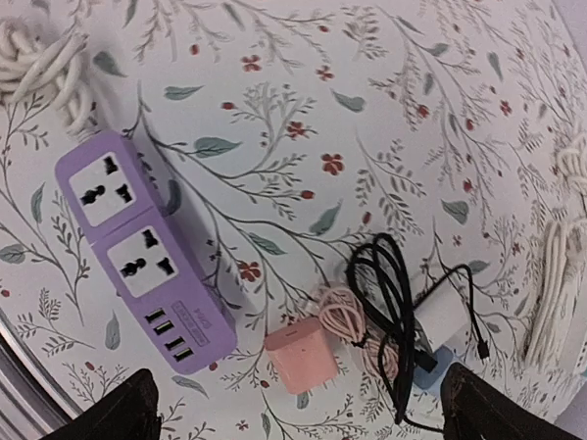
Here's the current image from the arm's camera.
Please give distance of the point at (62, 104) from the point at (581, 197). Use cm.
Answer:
53.9
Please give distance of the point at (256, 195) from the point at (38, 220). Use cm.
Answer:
16.1
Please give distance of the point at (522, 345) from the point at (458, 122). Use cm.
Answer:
26.7
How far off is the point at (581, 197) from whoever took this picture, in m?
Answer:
0.318
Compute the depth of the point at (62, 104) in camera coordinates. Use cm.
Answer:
16.6
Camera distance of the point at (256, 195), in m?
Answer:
0.226
